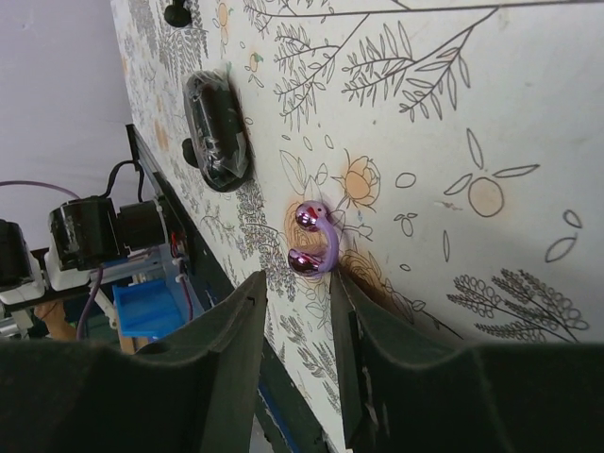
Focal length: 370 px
> If you want to line up with the small black earbud located at (176,14), is it a left or a right move?
left
> How far forward along the gripper's pointing direction does the small black earbud located at (176,14) sit relative to the gripper's fingertips? I need it in cm. No need to be exact.
around 17 centimeters
